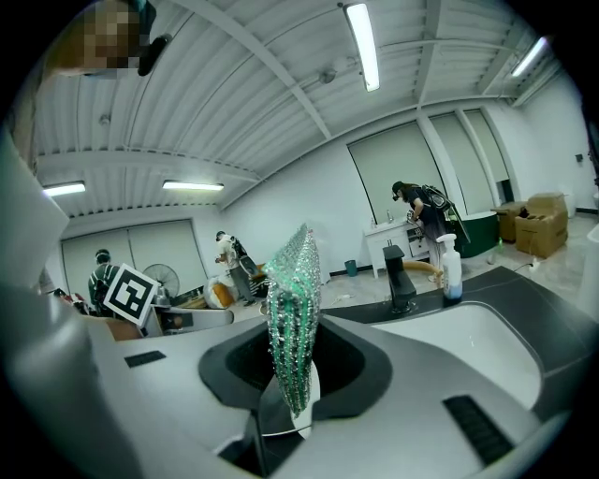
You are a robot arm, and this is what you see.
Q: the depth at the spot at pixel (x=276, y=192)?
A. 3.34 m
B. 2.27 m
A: A.
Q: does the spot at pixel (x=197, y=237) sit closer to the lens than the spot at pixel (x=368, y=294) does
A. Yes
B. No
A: B.
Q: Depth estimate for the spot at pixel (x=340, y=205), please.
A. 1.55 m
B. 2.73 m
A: B.
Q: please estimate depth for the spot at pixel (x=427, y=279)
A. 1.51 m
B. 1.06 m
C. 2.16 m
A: A.
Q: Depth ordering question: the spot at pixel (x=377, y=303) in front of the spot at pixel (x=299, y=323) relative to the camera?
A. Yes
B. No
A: B.
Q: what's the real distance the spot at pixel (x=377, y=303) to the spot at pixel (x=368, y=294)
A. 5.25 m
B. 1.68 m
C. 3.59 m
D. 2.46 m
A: B.
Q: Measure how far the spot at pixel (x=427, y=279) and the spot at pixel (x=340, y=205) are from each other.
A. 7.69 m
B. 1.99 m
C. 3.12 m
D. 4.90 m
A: B.
